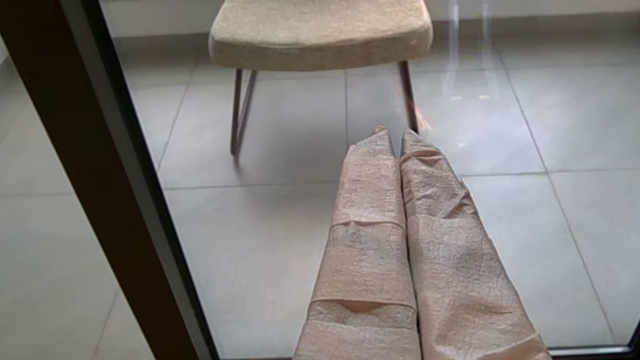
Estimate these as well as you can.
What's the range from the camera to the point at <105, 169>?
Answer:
approx. 79.5 cm
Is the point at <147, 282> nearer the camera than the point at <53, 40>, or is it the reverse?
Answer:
the point at <53, 40>
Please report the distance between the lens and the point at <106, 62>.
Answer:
approx. 73.2 cm
